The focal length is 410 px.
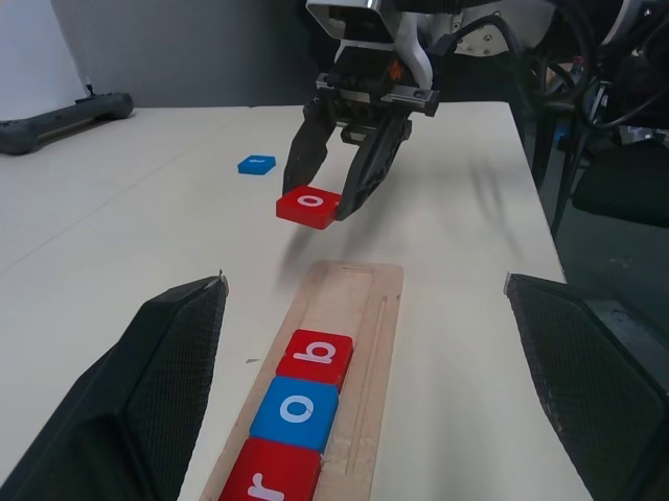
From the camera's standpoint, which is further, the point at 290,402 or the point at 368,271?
the point at 368,271

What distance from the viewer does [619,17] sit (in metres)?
0.264

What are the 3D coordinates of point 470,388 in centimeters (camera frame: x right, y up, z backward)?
(5.9, -6.2, -18.2)

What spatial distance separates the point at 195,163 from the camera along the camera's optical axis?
1.509 ft

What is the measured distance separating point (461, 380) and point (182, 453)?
0.467ft

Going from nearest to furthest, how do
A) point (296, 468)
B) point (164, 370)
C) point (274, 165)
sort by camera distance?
1. point (164, 370)
2. point (296, 468)
3. point (274, 165)

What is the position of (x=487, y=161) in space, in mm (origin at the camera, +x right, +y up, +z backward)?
(144, 84, -397)

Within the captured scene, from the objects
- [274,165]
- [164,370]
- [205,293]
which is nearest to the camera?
[164,370]

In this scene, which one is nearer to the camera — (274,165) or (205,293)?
(205,293)

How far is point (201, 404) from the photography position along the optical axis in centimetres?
8.3

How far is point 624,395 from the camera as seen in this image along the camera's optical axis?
0.064 meters

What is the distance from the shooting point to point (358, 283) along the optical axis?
0.243m

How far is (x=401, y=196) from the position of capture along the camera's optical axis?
0.345m

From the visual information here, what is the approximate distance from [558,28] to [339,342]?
9.98 inches

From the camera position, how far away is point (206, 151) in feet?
1.606

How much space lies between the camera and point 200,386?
0.083 metres

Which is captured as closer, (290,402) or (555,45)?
(290,402)

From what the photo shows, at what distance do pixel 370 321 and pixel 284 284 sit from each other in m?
0.066

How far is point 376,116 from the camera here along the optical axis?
0.261 m

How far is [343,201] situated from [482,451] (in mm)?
144

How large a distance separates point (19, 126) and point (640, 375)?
0.699 metres

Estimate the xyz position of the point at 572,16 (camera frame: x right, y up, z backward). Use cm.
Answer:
(14.5, 14.4, -25.5)

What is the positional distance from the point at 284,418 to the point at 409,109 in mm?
188
